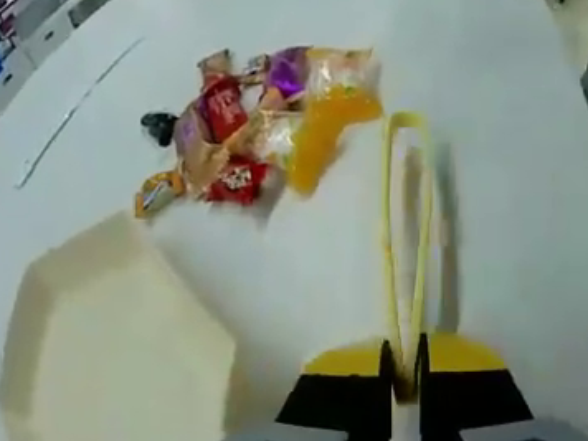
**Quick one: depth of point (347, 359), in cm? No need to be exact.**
10 cm

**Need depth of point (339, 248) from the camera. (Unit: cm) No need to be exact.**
18 cm

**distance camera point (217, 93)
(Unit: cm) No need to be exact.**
27 cm

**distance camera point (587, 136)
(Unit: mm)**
160 mm

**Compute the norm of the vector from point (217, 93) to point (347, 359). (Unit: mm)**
235 mm

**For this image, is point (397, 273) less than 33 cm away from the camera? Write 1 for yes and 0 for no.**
1

